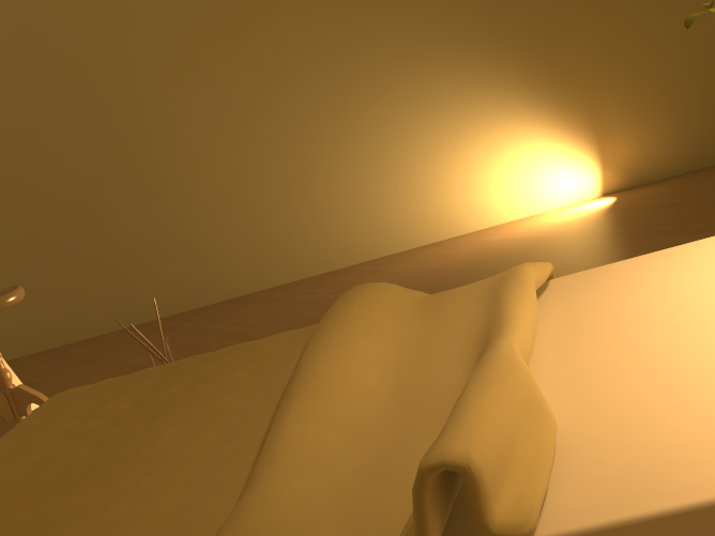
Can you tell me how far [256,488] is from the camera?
1127 millimetres

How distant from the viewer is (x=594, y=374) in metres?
1.38

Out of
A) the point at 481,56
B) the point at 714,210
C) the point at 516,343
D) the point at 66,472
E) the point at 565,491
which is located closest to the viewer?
the point at 565,491

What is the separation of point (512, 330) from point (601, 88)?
3491 millimetres

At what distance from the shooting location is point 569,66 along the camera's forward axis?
4.55 meters

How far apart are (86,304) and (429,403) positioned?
13.8 feet

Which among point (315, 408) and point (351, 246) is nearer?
point (315, 408)

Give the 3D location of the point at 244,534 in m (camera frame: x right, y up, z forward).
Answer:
(-0.12, -0.29, 1.04)

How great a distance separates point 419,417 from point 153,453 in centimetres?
48

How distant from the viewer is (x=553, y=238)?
4112mm

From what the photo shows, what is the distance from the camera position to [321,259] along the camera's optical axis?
16.4 ft

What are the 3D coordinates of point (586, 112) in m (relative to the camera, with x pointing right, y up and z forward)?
(1.12, 0.76, 4.60)

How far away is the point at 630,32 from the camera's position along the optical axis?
14.7 ft

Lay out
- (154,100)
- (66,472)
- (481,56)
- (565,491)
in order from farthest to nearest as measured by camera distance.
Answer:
(154,100)
(481,56)
(66,472)
(565,491)

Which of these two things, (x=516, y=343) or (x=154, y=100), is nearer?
(x=516, y=343)

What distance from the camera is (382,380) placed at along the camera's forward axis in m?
1.52

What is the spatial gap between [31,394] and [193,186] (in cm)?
176

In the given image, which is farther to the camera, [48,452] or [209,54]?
[209,54]

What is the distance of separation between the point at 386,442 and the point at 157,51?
13.0 feet

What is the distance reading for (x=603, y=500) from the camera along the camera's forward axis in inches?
40.3

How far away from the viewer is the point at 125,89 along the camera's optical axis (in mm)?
4944

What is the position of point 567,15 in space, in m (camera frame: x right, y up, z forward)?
(1.01, 1.22, 4.50)

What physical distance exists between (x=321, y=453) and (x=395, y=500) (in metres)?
0.16
